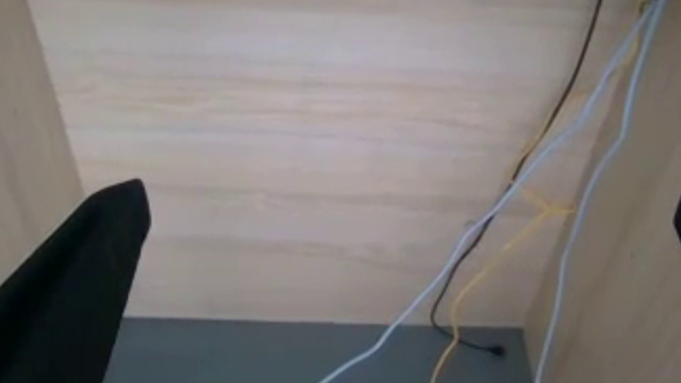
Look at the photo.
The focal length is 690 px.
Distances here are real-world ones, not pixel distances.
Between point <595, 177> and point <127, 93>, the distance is 65cm.
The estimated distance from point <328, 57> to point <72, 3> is 31cm.
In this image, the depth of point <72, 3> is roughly 88cm.
